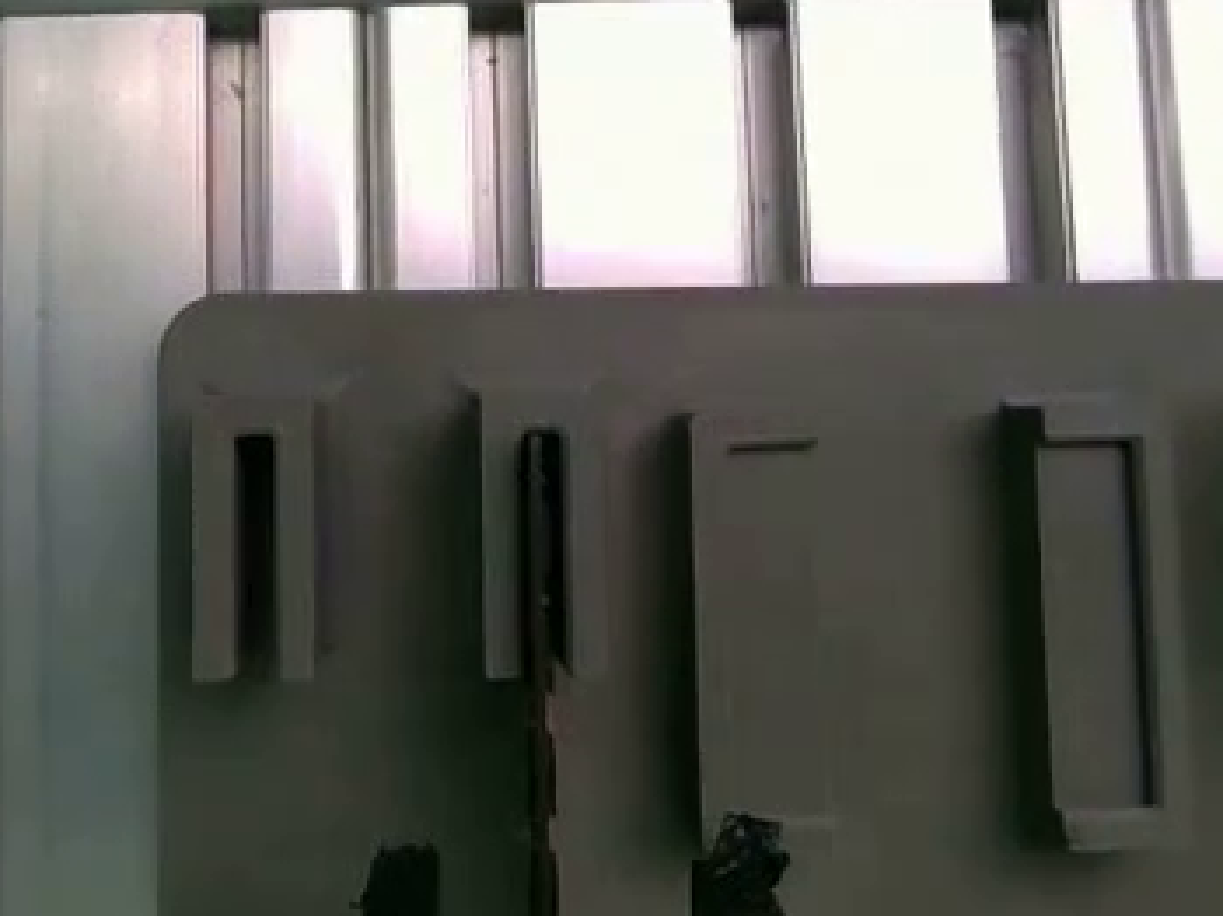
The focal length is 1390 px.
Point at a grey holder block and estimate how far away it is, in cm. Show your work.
Pixel: (1091, 463)
Opposite edges: (1084, 395), (1114, 852)
Apparent size = √((1114 - 1084)² + (852 - 395)²) = 458 px
Actual size ≈ 6.0 cm
Distance from the camera = focal length · actual size / apparent size = 1390 · 6.0 / 458 = 18.2 cm
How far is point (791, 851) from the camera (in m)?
0.189
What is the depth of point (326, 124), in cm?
20.4
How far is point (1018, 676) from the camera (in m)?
0.192
